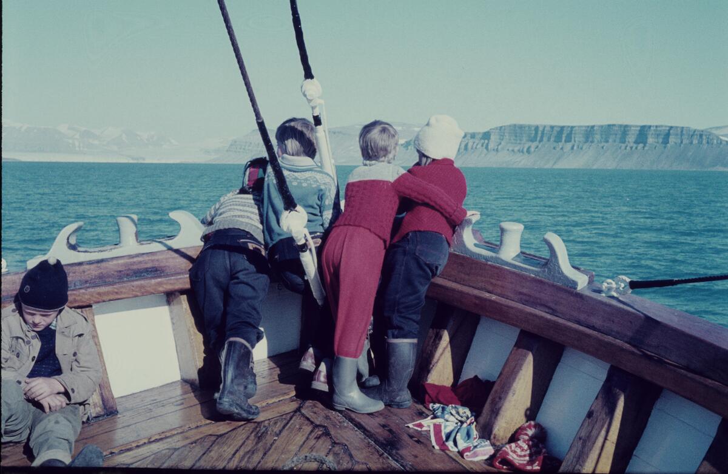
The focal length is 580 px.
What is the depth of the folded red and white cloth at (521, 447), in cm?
273.3
